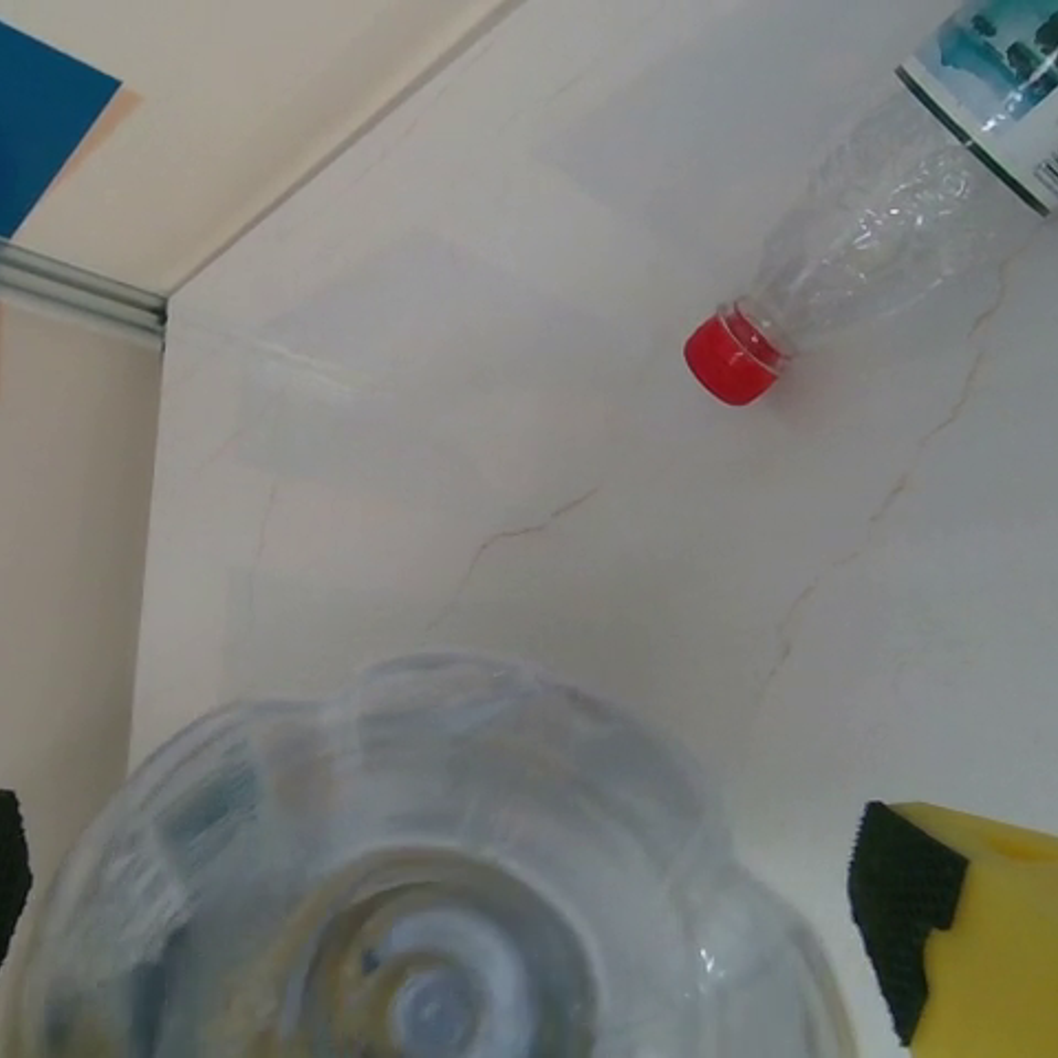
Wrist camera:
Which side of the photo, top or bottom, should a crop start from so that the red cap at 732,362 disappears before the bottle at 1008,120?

bottom

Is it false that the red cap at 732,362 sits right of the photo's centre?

no

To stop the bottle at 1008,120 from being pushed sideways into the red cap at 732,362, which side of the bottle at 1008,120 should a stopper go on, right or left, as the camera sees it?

left

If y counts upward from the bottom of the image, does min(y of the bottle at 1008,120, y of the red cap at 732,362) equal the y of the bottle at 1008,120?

no

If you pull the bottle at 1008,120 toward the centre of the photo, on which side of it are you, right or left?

left

